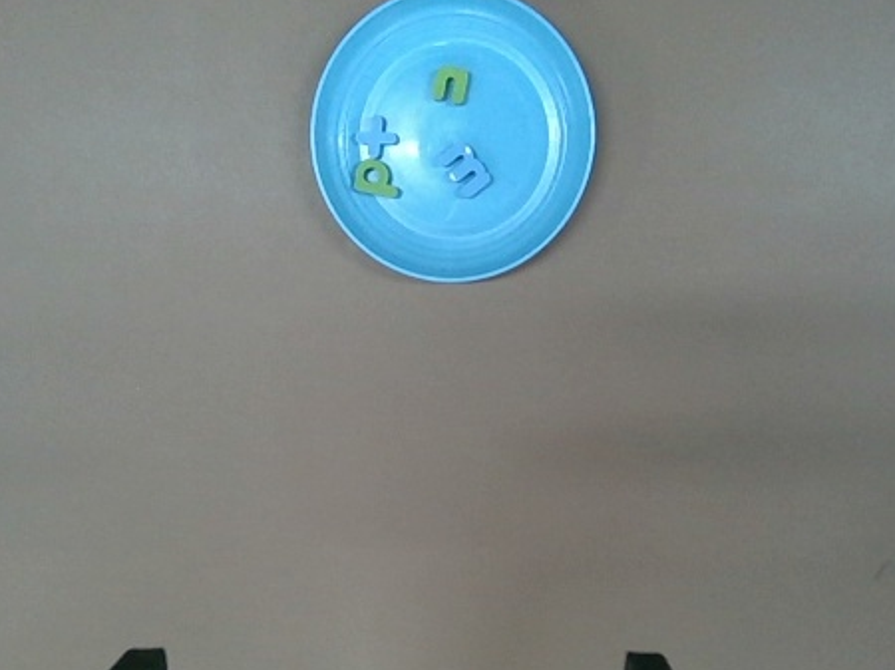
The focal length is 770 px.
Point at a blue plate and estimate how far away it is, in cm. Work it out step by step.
Position in the image: (452, 126)
Endpoints: (311, 133), (593, 133)
Span in the image = 593 - 311 = 282 px
Actual span: about 19.9 cm
Depth = focal length * actual span / span in the image = 770 * 19.9 / 282 = 54.3 cm
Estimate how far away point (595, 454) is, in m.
0.609
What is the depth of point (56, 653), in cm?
67.5
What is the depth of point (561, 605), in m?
0.640
